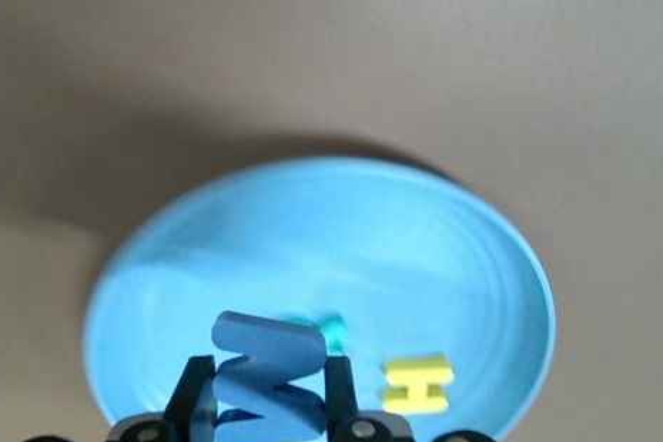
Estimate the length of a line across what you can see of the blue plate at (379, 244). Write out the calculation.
True span ~ 18.1 cm
Edge pixels: (100, 280), (553, 315)
Span in pixels = sqrt((553 - 100)**2 + (315 - 280)**2) = 454 px
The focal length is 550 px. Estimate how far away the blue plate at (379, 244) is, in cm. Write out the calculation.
Distance from the camera = focal length * true span / span in pixels = 550 * 18.1 / 454 = 21.9 cm
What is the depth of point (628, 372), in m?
0.282
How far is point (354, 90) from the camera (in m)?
0.202
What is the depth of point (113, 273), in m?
0.205
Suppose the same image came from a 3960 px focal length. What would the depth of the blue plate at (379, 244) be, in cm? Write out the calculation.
Distance from the camera = focal length * true span / span in pixels = 3960 * 18.1 / 454 = 157.9 cm
